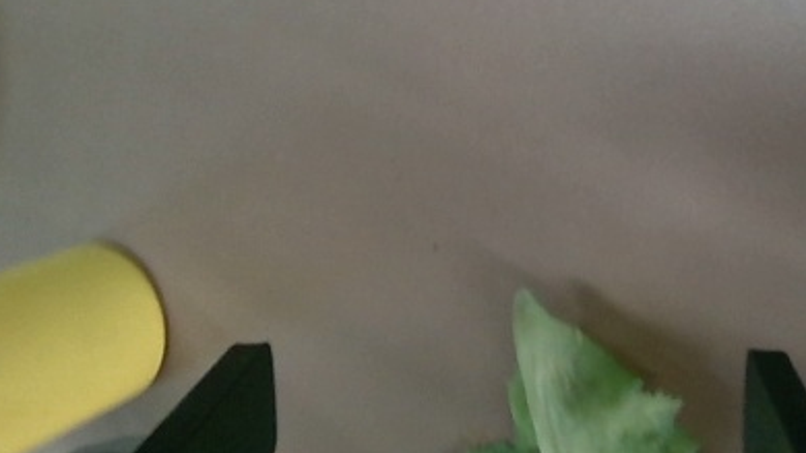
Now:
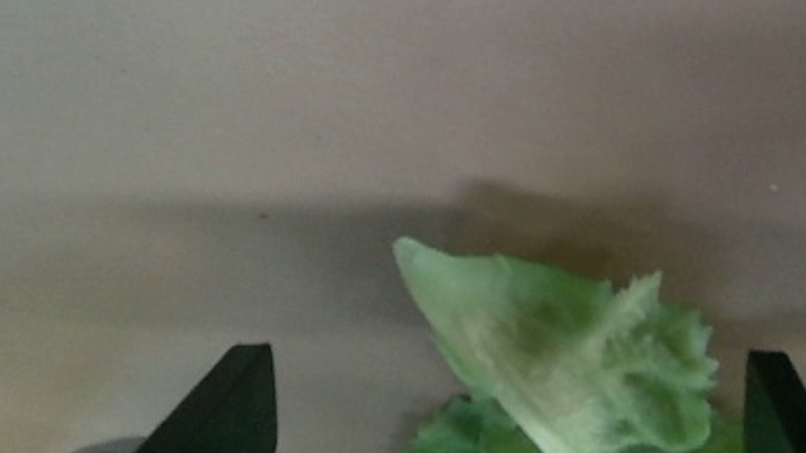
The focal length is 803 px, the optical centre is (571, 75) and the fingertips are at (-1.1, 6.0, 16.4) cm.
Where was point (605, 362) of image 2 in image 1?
[617, 448]
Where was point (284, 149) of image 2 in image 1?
[470, 206]
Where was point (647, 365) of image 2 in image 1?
out of view
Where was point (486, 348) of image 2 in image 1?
[544, 389]
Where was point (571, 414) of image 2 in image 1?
out of view
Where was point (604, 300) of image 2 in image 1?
[634, 394]
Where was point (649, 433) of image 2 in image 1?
out of view
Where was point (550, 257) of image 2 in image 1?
[610, 351]
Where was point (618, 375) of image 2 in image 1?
out of view
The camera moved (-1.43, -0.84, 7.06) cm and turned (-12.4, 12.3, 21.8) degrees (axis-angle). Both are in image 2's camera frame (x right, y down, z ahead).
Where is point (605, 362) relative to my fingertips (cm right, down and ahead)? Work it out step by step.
Match in image 1: (617, 448)
Lens distortion: small
Without the rotation = (617, 448) rotated by (12.4, -12.3, -21.8) degrees = (545, 247)
Shift in y = 247 - 362 = -115 px
Pixels from centre = 247 - 75 = 172 px
Depth = (focal length * move down - pixels from centre * move ahead) / shift = (803 * (-0.84) - 172 * 7.06) / (-115) = (-674.52 - 1214.32) / (-115) = -1888.84 / (-115) = 16.4 cm
Right of the camera = (x - centre x) * depth / focal length = (605 - 571) * 16.4 / 803 = 0.7 cm
Down from the camera = (y - centre y) * depth / focal length = (362 - 75) * 16.4 / 803 = 5.9 cm
Offset = (right, down, depth) - fingertips = (0.7, 5.9, 16.4) - (-1.1, 6.0, 16.4) = (1.8, -0.1, 0.0) cm
Between the fingers? yes
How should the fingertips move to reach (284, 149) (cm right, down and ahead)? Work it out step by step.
Match in image 1: (470, 206)
Lens distortion: small
Without the rotation = (470, 206) rotated by (12.4, -12.3, -21.8) degrees = (320, 99)
Shift in y = 99 - 149 = -50 px
Pixels from centre = 99 - 75 = 24 px
Depth = (focal length * move down - pixels from centre * move ahead) / shift = (803 * (-0.84) - 24 * 7.06) / (-50) = (-674.52 - 169.44) / (-50) = -843.96 / (-50) = 16.9 cm
Right of the camera = (x - centre x) * depth / focal length = (284 - 571) * 16.9 / 803 = -6.0 cm
Down from the camera = (y - centre y) * depth / focal length = (149 - 75) * 16.9 / 803 = 1.6 cm
Offset = (right, down, depth) - fingertips = (-6.0, 1.6, 16.9) - (-1.1, 6.0, 16.4) = (-4.9, -4.4, 0.5) cm
Between the fingers? no
